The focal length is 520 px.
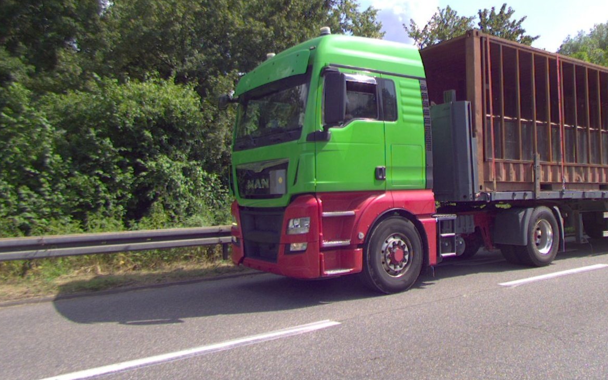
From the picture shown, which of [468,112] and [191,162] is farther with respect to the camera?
[191,162]

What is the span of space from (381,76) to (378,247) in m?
2.27

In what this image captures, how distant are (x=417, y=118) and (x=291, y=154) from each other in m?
1.97

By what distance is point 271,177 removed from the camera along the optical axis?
727 cm

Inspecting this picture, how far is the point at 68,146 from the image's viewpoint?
40.4 ft

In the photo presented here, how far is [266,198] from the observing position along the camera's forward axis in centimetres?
741

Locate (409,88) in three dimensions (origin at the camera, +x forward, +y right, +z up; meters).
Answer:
(7.34, 1.53, 1.41)

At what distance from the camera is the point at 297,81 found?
722 centimetres

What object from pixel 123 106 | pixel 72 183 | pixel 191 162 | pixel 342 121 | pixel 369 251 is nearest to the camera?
pixel 342 121

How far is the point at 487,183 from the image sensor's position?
823 cm

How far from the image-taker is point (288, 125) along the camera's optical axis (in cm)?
728

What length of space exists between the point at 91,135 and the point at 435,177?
786cm

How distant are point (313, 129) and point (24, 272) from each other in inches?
201

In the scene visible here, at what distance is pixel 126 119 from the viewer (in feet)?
41.2

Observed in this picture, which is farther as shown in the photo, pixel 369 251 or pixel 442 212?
pixel 442 212

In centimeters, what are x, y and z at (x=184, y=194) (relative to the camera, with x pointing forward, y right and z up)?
(1294, -283, -11)

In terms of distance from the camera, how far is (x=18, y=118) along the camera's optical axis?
37.2 ft

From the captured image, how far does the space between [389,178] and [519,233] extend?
10.6ft

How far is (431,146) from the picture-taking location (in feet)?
24.9

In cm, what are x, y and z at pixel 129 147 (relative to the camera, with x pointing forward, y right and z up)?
(1274, -405, 98)

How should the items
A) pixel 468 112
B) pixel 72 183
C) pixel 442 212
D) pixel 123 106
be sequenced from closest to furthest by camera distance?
pixel 468 112, pixel 442 212, pixel 72 183, pixel 123 106

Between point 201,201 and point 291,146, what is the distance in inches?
263

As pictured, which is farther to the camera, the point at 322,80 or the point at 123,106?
the point at 123,106
